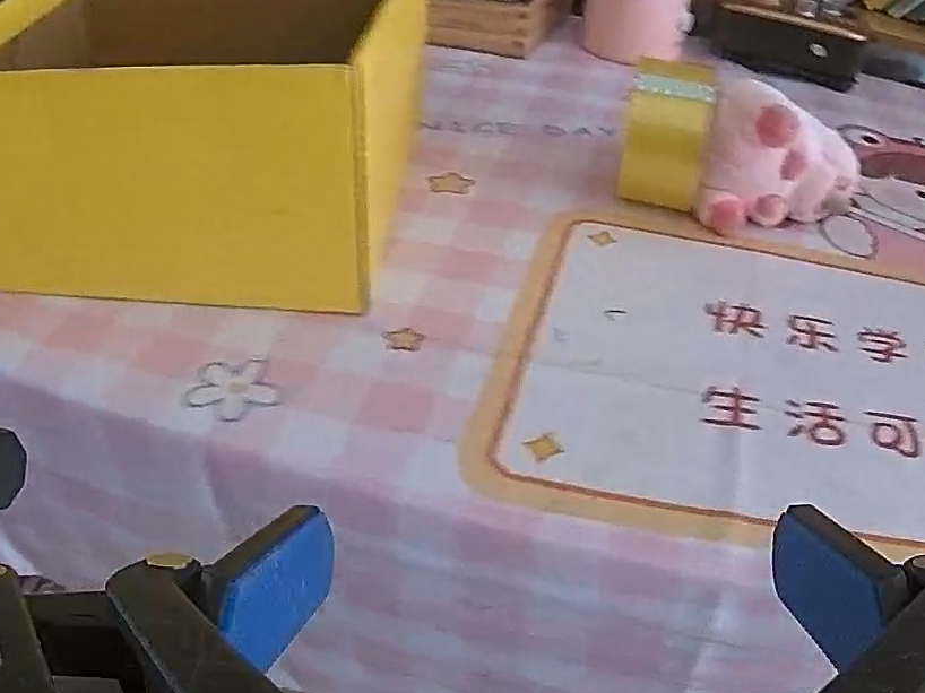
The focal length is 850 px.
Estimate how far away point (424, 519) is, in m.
0.292
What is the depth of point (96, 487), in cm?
34.0
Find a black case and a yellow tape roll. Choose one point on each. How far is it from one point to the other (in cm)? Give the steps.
Black case: pixel (789, 36), depth ≈ 65.6 cm
Yellow tape roll: pixel (667, 132), depth ≈ 42.0 cm
Difference in the image plane ≈ 19.8 cm
Depth difference = 65.6 − 42.0 = 23.6 cm
Total distance = √(difference in the image plane² + depth difference²) = √(19.8² + 23.6²) = 30.8 cm
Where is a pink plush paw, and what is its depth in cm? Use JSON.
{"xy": [778, 166], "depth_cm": 42.9}
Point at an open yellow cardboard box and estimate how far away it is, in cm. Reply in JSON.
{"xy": [150, 166], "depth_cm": 32.3}
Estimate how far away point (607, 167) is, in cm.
50.4
